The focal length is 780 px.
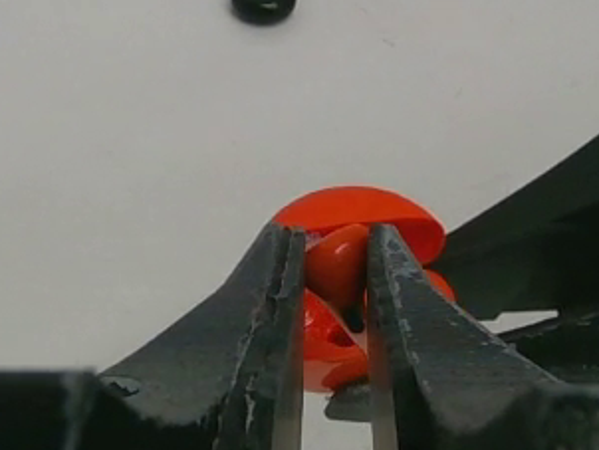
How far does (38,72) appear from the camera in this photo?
0.53 m

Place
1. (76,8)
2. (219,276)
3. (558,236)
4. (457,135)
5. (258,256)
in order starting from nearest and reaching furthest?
(258,256) → (558,236) → (219,276) → (457,135) → (76,8)

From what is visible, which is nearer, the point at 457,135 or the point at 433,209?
the point at 433,209

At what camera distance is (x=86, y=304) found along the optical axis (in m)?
0.43

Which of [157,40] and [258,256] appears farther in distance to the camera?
[157,40]

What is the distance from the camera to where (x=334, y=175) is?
0.49 meters

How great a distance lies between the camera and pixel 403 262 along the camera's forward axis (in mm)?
121

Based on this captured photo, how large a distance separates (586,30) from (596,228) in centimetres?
45.6

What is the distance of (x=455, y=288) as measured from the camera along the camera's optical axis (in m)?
0.21

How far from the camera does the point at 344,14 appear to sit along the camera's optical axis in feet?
1.92

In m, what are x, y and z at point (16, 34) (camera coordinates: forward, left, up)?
(0.545, 0.199, 0.134)

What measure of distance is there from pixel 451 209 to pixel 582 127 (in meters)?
0.13

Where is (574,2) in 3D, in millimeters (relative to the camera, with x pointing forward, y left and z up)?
(614, -226, 182)

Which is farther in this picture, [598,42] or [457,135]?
[598,42]

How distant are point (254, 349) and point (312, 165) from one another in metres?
0.41

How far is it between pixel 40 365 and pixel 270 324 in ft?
1.13

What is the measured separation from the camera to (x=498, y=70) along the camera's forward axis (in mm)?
560

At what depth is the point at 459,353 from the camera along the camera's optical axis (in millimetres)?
86

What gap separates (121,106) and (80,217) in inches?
3.57

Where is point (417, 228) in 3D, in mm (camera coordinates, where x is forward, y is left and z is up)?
(188, -29, -1)

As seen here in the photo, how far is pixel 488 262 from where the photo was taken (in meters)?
0.20

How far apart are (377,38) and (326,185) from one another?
146 millimetres

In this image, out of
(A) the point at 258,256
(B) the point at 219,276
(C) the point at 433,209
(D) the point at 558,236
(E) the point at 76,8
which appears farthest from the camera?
(E) the point at 76,8
